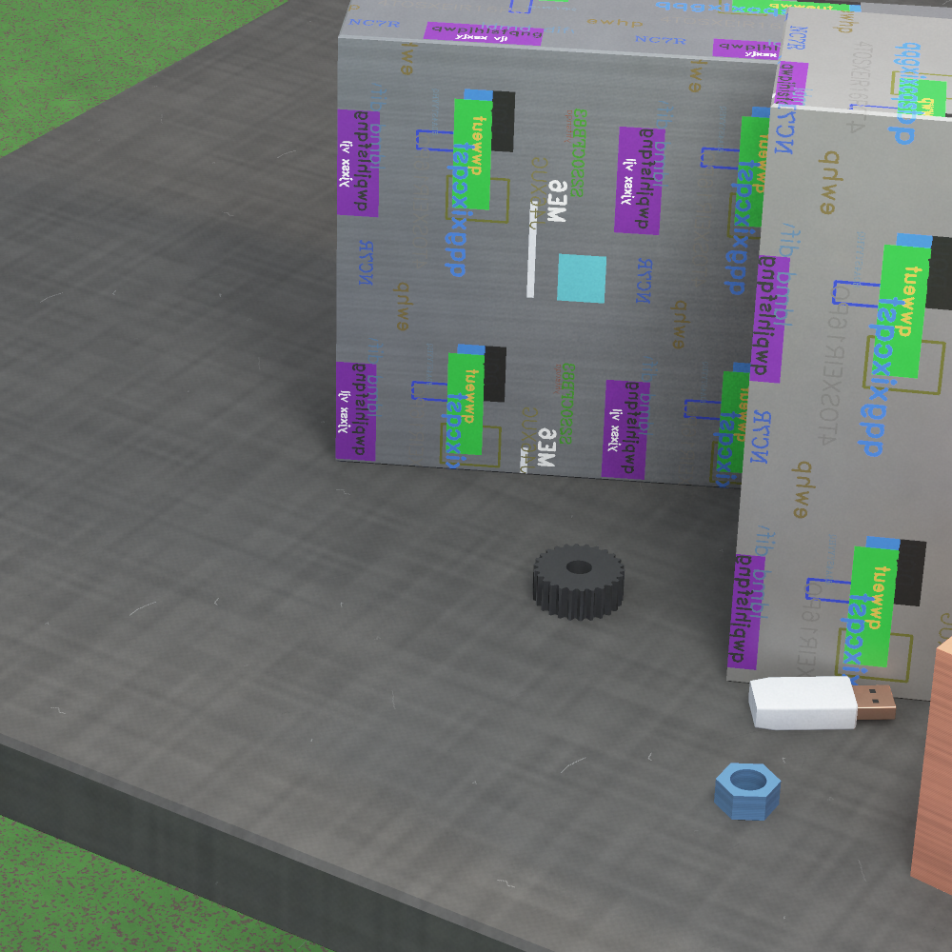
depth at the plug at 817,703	0.955 meters
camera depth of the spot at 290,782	0.928 meters
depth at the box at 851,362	0.919 meters
